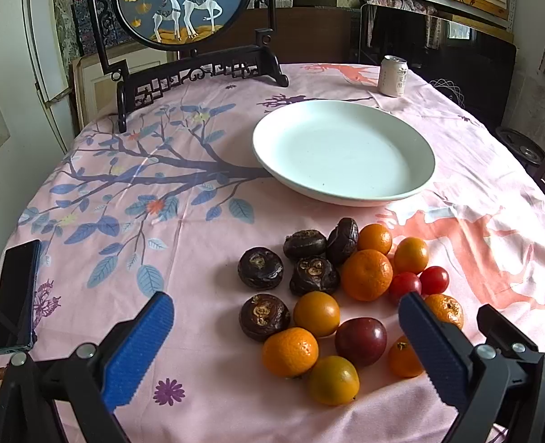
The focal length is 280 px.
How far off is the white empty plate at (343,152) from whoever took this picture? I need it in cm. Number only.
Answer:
38.2
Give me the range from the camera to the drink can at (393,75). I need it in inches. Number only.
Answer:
20.3
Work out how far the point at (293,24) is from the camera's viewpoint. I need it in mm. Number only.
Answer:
1036
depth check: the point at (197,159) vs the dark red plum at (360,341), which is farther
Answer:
point at (197,159)
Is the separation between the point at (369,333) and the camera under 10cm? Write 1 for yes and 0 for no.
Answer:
0
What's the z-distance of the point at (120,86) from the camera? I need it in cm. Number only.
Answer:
47.5
